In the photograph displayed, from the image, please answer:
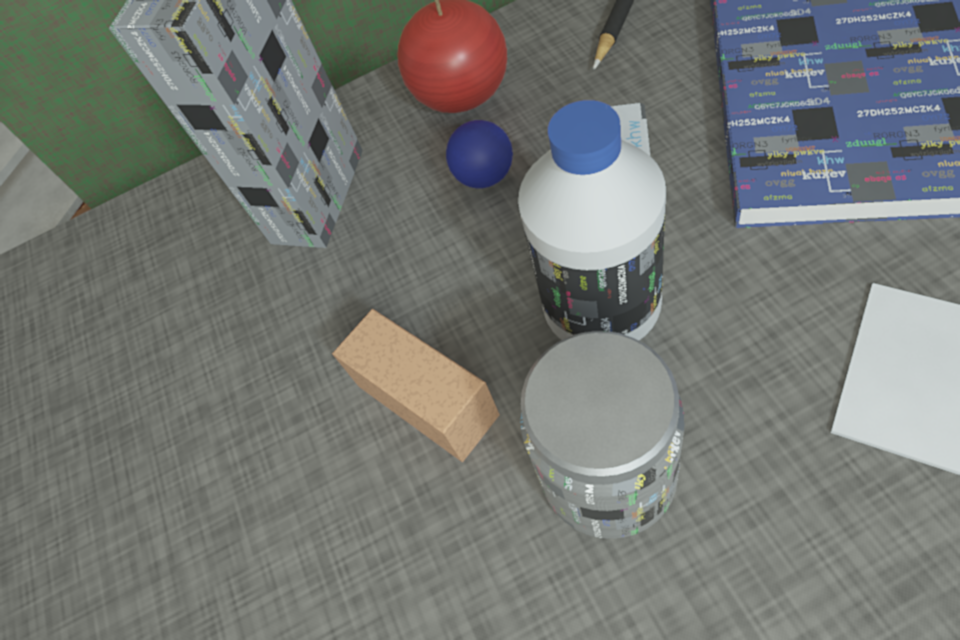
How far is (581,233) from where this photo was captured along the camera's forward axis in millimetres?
318

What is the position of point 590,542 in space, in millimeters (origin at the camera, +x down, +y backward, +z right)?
(108, -354, 54)

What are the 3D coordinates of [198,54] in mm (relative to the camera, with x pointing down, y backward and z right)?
(-126, -344, -133)

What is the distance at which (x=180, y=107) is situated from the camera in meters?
0.382

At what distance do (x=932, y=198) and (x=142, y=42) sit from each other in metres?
0.411

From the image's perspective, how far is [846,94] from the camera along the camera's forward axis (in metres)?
0.436

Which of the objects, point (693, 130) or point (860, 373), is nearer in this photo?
point (860, 373)

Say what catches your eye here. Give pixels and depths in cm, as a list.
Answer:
- ball [479, 154]: 44.4 cm
- bottle [595, 226]: 31.6 cm

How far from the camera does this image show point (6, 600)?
0.398 meters

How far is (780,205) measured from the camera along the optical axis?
1.333 ft

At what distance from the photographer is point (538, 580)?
1.146ft

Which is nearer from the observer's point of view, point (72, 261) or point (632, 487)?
point (632, 487)

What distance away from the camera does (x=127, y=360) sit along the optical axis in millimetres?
465

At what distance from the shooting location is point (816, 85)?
0.444m

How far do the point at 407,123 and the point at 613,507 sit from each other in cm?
33.0

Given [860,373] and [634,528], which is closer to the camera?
[634,528]

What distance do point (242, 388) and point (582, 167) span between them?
25.3cm

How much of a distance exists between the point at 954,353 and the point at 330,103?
0.381 metres
